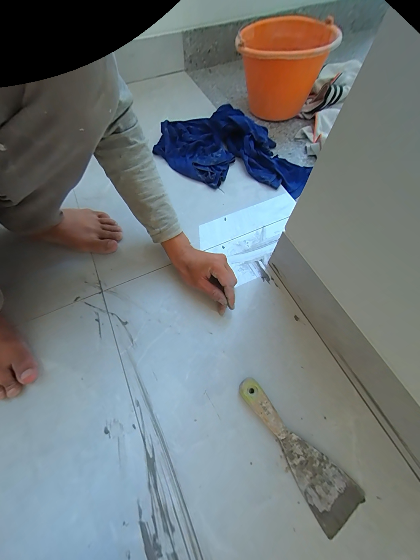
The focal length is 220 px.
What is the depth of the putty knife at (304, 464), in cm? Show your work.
Edge pixels: (248, 378), (340, 529)
Physical size across the view ~ 25.2 cm
Size in the image = sqrt((340 - 248)**2 + (529 - 378)**2) = 177 px
Depth = focal length * physical size / size in the image = 220 * 25.2 / 177 = 31.3 cm
